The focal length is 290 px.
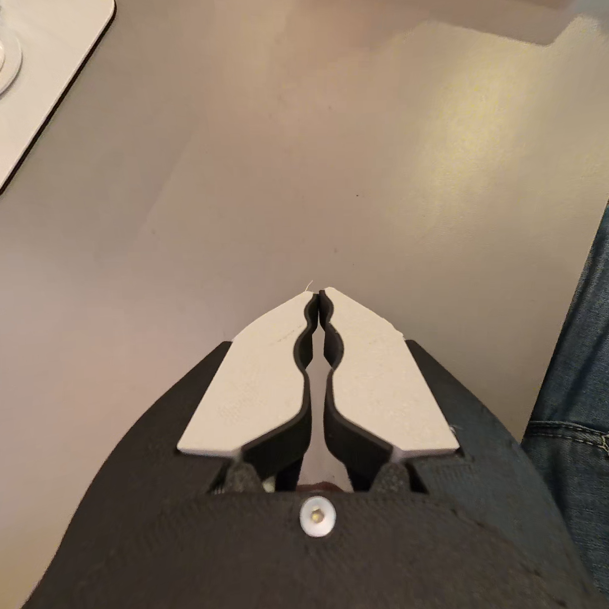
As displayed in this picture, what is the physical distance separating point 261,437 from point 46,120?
32.7 centimetres

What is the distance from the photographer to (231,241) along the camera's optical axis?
20.9 centimetres

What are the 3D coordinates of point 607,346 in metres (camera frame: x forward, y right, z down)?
(0.190, 0.213, 0.030)

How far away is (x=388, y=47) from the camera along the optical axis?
23.0 cm

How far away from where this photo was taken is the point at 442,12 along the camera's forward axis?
0.231 meters

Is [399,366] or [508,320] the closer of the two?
[399,366]

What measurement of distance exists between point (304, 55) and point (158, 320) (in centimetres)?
23.4

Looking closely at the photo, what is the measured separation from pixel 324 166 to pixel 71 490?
0.889 feet

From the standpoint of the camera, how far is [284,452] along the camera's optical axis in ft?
0.227

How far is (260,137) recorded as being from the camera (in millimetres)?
226

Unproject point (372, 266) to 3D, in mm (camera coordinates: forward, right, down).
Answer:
(193, 46, -25)

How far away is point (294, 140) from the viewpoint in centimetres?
22.2

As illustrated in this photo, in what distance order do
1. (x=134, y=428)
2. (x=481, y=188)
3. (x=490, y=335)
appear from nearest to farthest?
(x=134, y=428), (x=490, y=335), (x=481, y=188)

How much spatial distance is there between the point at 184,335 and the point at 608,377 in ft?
0.944

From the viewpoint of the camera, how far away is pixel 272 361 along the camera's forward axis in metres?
0.086

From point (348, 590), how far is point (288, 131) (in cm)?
25.3

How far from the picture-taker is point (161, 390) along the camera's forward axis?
19.1 cm

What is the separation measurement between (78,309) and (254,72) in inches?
8.84

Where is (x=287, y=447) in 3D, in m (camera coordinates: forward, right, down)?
(0.069, -0.004, 0.035)

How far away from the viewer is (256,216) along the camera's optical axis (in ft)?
0.694

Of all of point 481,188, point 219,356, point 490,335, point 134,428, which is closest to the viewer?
point 134,428

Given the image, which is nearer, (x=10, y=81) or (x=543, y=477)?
(x=543, y=477)

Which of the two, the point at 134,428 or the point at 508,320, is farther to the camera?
the point at 508,320
